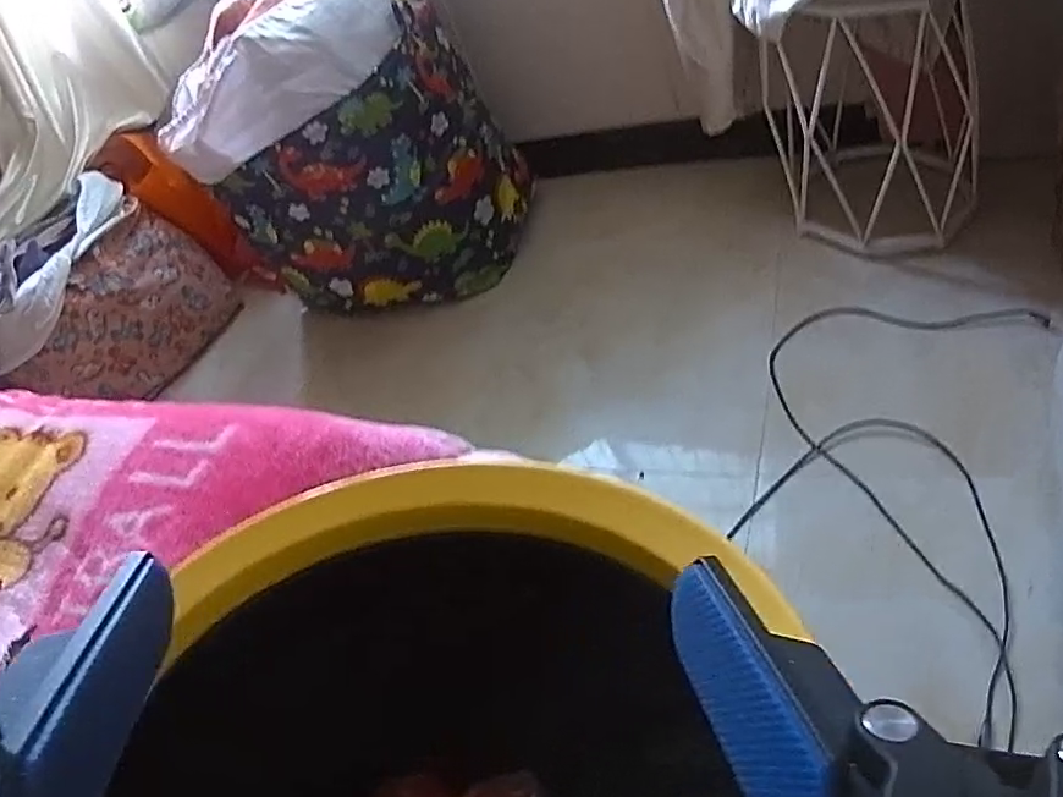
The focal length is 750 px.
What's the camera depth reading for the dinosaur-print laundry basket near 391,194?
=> about 1.196 m
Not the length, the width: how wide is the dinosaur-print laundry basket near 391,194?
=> about 0.505 m
